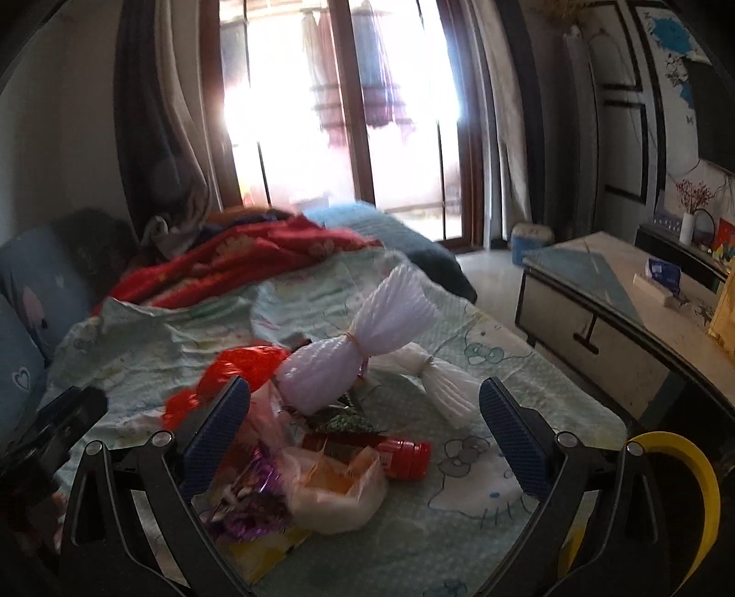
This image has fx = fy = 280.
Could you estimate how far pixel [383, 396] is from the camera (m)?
0.258
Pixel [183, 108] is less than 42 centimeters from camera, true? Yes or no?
No.
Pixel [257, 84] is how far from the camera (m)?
1.199
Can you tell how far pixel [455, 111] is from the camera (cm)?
157.9
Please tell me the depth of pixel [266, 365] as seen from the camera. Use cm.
20.0
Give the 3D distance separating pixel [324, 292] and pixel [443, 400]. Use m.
0.282
